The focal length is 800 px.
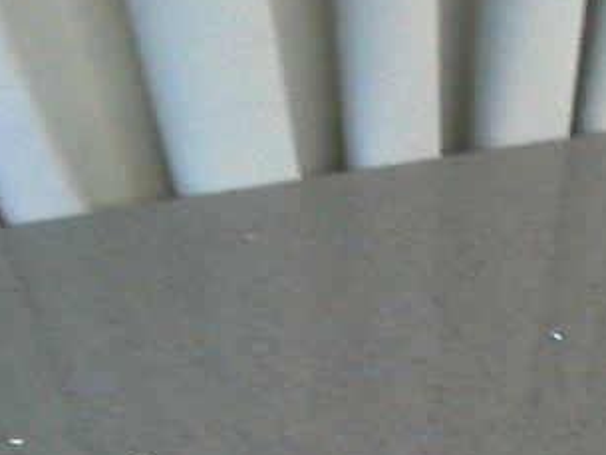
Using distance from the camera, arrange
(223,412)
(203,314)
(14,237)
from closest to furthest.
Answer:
(223,412) → (203,314) → (14,237)

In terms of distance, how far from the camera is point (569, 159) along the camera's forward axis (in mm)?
610

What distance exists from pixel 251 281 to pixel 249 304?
0.023 meters

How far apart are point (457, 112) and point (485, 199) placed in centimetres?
7.4

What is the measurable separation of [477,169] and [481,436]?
26.9 centimetres

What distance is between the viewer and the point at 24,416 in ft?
1.435

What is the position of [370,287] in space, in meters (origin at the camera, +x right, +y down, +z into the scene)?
(0.044, 0.038, 0.505)

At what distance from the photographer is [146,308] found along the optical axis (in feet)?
1.657

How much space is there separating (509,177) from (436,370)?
21.6 centimetres

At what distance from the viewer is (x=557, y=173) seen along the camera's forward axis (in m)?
0.596

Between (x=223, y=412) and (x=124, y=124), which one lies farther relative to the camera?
(x=124, y=124)

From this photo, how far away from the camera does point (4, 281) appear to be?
0.539 m

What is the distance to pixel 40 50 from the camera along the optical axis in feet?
1.663

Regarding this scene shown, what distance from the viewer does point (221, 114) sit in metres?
0.548

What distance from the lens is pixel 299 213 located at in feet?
1.908

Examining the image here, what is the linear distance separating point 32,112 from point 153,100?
79 millimetres

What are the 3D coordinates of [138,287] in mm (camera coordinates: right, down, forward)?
(-104, 39, 525)

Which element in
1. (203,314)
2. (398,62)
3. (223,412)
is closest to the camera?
(223,412)

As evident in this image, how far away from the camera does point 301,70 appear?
0.560 meters

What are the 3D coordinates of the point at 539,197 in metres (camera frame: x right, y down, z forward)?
(0.174, -0.022, 0.573)

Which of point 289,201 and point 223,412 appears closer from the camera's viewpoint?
point 223,412

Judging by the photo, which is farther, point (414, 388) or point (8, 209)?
point (8, 209)

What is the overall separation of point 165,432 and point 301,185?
0.248 metres
